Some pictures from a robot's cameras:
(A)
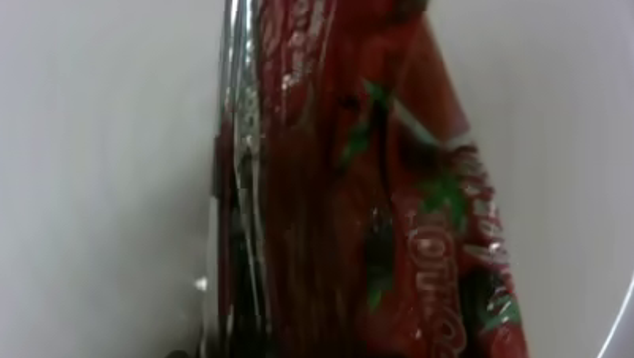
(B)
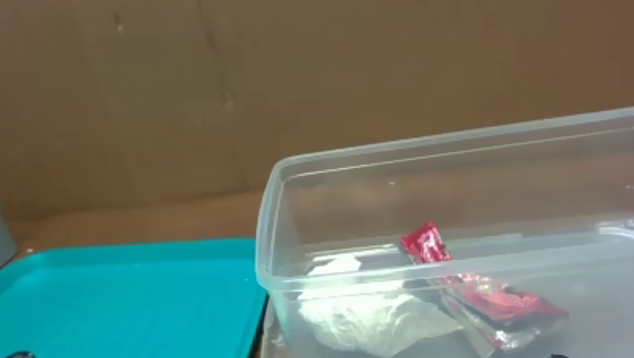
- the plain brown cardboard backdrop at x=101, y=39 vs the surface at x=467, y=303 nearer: surface at x=467, y=303
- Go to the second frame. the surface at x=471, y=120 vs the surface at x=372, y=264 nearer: surface at x=372, y=264
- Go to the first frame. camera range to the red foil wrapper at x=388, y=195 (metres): 0.090
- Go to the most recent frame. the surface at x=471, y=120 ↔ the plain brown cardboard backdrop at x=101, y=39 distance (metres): 0.434
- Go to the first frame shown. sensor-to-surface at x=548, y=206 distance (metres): 0.096
